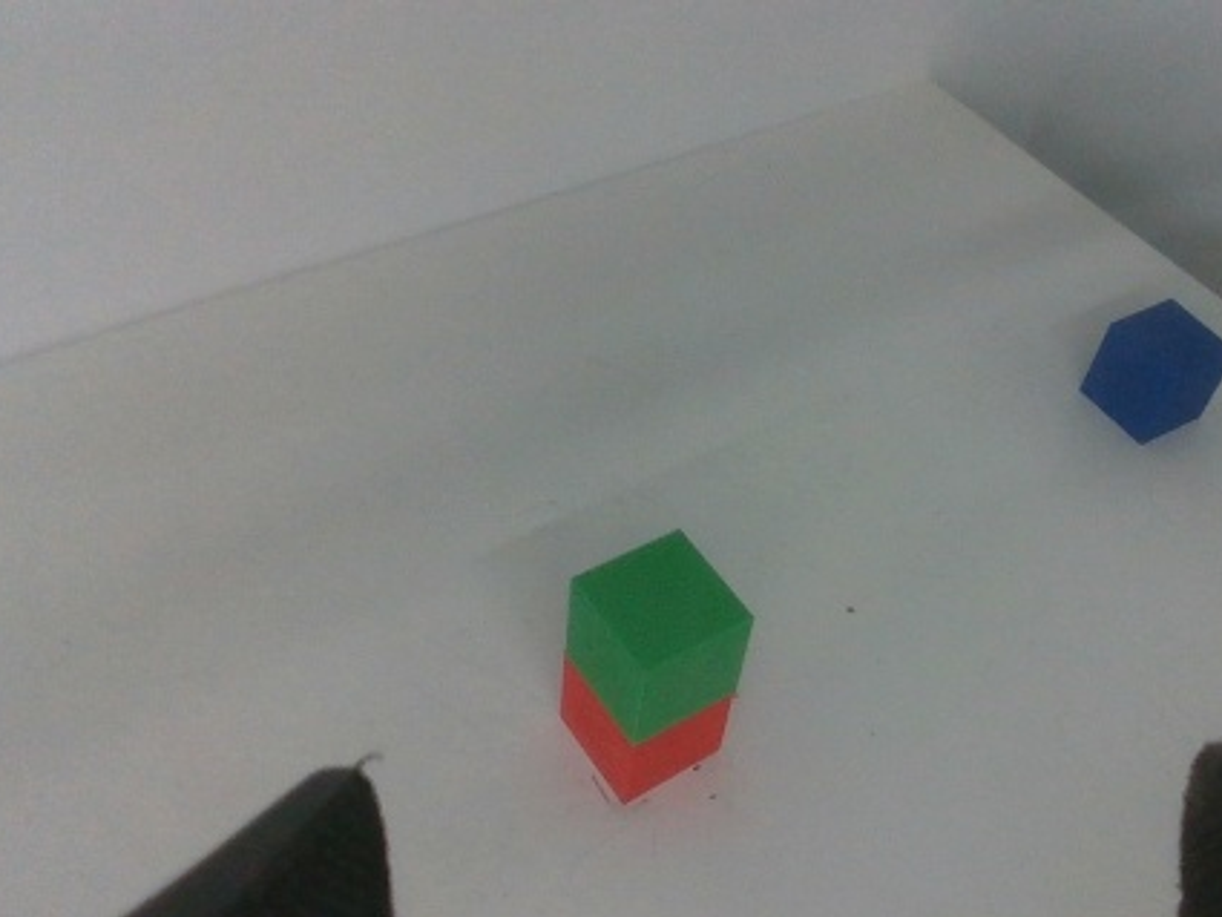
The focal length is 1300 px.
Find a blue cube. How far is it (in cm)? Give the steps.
Pixel: (1160, 363)
Endpoints: (1115, 418), (1197, 322)
Size in pixels = √((1197 − 1115)² + (418 − 322)²) = 126 px
Physical size ≈ 6.6 cm
Distance = focal length × physical size ÷ size in pixels = 1300 × 6.6 ÷ 126 = 68.1 cm
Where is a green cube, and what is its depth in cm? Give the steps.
Pixel: (662, 622)
Endpoints: (618, 560), (701, 711)
Size in pixels = √((701 − 618)² + (711 − 560)²) = 172 px
Physical size ≈ 6.7 cm
Distance = focal length × physical size ÷ size in pixels = 1300 × 6.7 ÷ 172 = 50.6 cm
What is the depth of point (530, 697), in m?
0.56
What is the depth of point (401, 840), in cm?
51.2
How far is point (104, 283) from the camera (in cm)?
66.3
